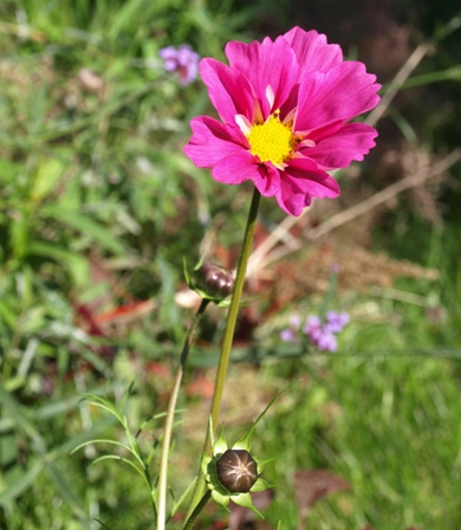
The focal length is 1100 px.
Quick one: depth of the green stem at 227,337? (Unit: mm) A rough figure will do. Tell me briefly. Looks like 357 millimeters.
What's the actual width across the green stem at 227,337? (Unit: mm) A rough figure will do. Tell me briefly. The green stem at 227,337: about 3 millimeters.
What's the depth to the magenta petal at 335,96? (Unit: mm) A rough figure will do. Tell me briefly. 372 millimeters or so.
